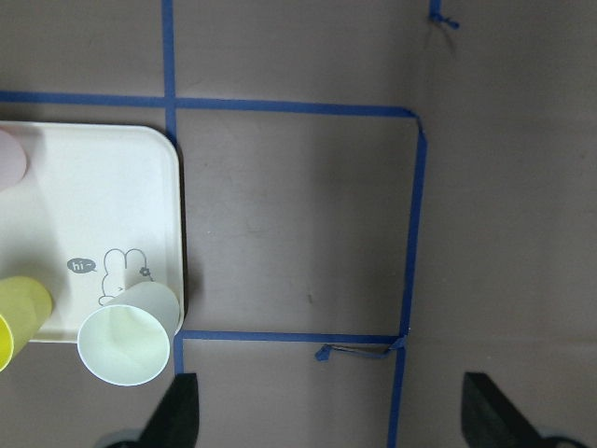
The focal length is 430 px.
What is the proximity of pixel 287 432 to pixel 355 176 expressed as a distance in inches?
11.73

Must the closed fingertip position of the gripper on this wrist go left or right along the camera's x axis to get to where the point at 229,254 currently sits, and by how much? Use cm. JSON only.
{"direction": "left", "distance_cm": 8.4}

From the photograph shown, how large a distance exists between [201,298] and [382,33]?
31.2 centimetres

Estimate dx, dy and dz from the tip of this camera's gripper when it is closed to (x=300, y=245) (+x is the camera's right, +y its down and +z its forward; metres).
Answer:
(-0.012, -0.037, 0.278)

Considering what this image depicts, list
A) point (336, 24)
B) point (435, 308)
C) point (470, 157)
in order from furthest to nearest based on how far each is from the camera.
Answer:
point (435, 308)
point (470, 157)
point (336, 24)

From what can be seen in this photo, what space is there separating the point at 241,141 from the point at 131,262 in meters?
0.166

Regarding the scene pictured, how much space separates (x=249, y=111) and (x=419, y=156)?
168 mm

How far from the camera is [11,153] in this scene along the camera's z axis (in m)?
0.382

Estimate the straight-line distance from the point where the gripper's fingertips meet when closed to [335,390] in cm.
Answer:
34.3

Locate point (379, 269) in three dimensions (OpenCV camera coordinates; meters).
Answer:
(0.081, 0.045, 0.447)

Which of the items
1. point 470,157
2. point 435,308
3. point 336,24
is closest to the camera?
point 336,24

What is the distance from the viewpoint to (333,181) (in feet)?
1.390

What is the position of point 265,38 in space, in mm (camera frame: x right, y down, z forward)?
(-32, -169, 391)

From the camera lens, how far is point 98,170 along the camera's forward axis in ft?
1.356

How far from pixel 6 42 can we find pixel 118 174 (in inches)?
5.83

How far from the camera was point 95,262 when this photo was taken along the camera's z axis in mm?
436

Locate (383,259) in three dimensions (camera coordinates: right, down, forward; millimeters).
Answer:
(85, 35, 444)

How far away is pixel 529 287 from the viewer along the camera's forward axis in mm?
456

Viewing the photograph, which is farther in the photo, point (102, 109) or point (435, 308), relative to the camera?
point (435, 308)

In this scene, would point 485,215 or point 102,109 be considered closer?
point 102,109

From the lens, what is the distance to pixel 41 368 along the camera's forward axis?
46.4 centimetres

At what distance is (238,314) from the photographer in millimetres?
455

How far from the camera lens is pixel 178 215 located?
424 millimetres

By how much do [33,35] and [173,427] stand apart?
0.406 metres

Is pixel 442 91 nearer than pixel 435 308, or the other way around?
pixel 442 91

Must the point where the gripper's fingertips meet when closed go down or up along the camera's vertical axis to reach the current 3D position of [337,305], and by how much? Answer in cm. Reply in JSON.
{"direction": "down", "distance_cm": 2.6}

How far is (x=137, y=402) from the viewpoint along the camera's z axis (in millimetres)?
477
